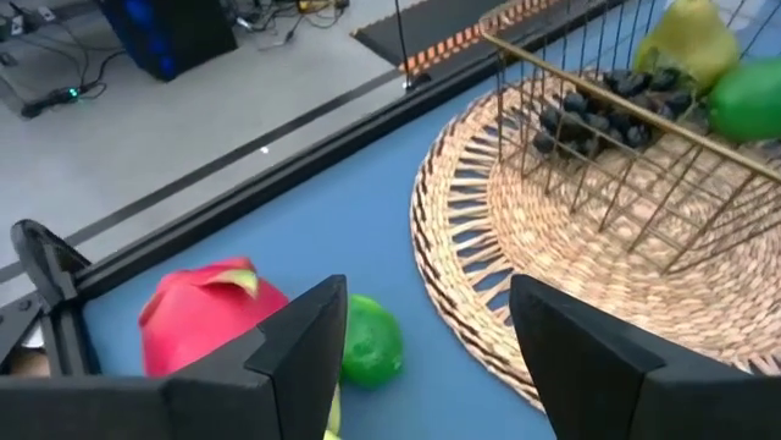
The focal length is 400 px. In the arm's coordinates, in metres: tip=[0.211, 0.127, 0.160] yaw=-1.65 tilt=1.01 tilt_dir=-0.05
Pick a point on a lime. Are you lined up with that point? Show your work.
Lime: at (746, 99)
Going straight down, the gripper lands at: (424, 422)
Offset right in the image: about 0.270 m
Offset up in the image: about 0.221 m
Image right, in the arm's axes = (cos(yaw), sin(yaw)) = (cos(-1.65), sin(-1.65)) = (-0.079, -0.997)
Image up, in the arm's axes = (-sin(yaw), cos(yaw)) = (0.997, -0.079)
Move = offset right * image right + offset up * image up = 0.270 * (-0.079, -0.997) + 0.221 * (0.997, -0.079) = (0.199, -0.287) m
Target = tip + move = (0.211, 0.127) + (0.199, -0.287) = (0.410, -0.160) m
Length of the move = sqrt(0.199^2 + (-0.287)^2) = 0.349 m
Lined up (within 0.02 m)? 0.349 >= 0.02, so no
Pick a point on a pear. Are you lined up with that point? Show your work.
Pear: at (690, 36)
Going straight down, the gripper lands at: (424, 422)
Offset right in the image: about 0.241 m
Offset up in the image: about 0.282 m
Image right, in the arm's axes = (cos(yaw), sin(yaw)) = (cos(-1.65), sin(-1.65)) = (-0.079, -0.997)
Image up, in the arm's axes = (-sin(yaw), cos(yaw)) = (0.997, -0.079)
Move = offset right * image right + offset up * image up = 0.241 * (-0.079, -0.997) + 0.282 * (0.997, -0.079) = (0.262, -0.263) m
Target = tip + move = (0.211, 0.127) + (0.262, -0.263) = (0.473, -0.136) m
Length of the move = sqrt(0.262^2 + (-0.263)^2) = 0.371 m
Lined up (within 0.02 m)? 0.371 >= 0.02, so no
